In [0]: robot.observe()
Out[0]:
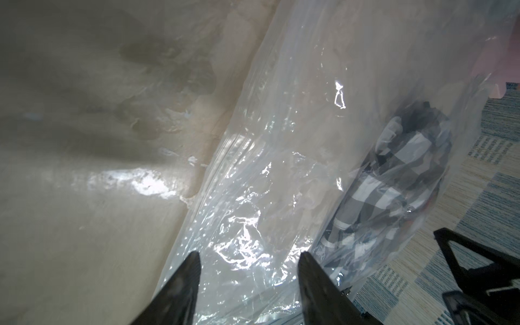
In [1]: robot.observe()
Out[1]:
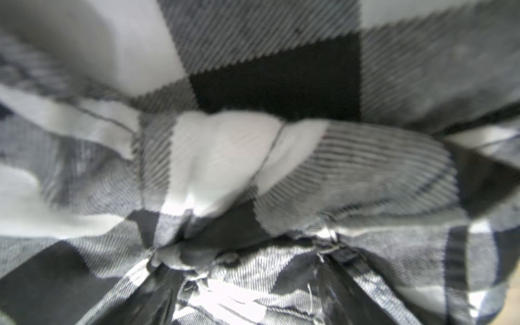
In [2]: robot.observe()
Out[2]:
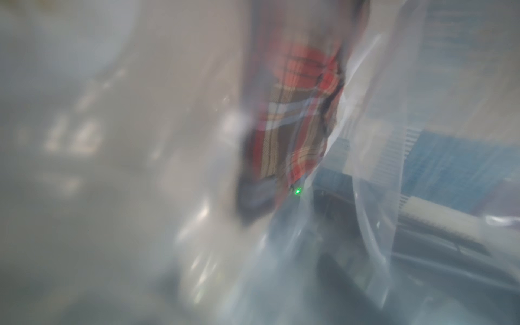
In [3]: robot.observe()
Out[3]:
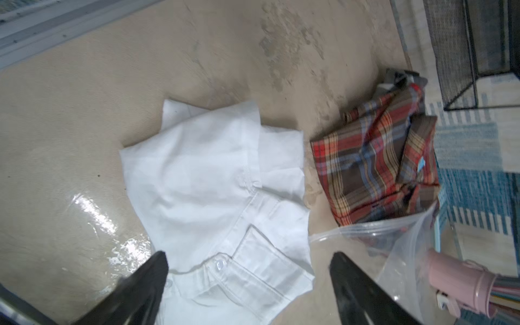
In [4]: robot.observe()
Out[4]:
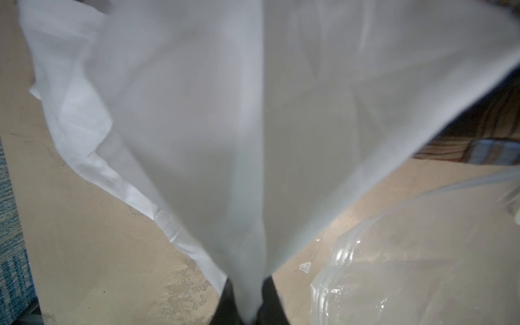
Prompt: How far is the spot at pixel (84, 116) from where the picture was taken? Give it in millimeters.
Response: 190

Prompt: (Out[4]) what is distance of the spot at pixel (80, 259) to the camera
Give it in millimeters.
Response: 241

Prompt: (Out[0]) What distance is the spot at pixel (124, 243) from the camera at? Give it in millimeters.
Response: 127

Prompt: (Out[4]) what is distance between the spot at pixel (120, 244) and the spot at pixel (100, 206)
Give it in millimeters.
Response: 53

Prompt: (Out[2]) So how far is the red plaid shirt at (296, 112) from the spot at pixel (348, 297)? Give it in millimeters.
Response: 122

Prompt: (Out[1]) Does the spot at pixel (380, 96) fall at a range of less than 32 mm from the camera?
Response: no

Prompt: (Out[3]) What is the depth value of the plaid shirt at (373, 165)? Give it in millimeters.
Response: 312

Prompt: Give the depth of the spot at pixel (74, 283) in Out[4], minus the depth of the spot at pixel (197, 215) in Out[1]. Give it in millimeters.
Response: 182

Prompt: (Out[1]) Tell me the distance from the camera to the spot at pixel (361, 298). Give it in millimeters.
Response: 64

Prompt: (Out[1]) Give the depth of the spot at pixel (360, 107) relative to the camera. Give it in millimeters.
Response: 65

